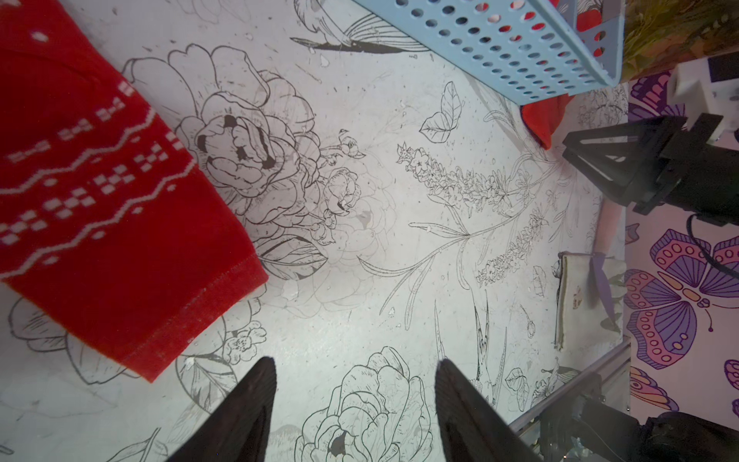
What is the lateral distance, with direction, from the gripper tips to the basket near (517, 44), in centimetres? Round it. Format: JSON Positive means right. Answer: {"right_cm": 12}
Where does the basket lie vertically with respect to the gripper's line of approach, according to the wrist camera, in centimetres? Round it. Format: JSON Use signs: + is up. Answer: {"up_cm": 12}
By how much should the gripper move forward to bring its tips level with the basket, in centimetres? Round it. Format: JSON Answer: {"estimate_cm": 18}
